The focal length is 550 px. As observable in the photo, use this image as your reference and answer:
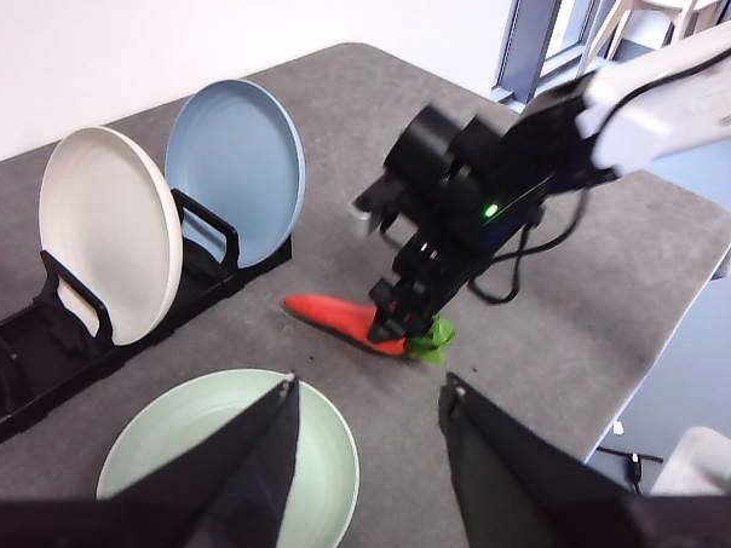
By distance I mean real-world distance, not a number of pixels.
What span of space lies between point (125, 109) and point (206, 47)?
0.163 metres

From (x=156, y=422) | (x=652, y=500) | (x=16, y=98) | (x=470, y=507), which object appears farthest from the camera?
(x=16, y=98)

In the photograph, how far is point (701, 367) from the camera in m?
1.579

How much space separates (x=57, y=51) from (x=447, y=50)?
93.8 cm

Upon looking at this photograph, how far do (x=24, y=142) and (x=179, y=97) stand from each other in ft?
0.793

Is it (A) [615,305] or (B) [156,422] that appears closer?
(B) [156,422]

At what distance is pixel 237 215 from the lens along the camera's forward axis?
606 mm

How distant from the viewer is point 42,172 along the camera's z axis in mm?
735

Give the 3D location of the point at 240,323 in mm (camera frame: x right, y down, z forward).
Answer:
(-130, 52, 572)

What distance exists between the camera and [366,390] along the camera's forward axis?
0.526 m

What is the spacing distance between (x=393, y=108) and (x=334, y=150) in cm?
16.6

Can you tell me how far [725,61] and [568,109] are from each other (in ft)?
0.276

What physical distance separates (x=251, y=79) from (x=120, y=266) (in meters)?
0.549

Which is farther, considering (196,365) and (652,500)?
(196,365)

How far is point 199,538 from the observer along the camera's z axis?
0.077 metres

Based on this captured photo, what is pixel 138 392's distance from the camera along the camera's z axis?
510mm

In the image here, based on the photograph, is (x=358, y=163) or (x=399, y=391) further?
(x=358, y=163)

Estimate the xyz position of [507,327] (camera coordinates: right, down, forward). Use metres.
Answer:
(0.154, 0.058, 0.594)

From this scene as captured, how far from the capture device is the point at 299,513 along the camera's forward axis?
43.0 cm

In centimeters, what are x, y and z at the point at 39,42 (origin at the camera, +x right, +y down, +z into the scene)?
(-41.1, -29.2, 70.4)

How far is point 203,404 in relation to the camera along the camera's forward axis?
0.481 meters

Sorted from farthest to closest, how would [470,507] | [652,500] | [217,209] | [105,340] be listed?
1. [217,209]
2. [105,340]
3. [470,507]
4. [652,500]

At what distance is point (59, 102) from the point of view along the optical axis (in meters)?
0.766
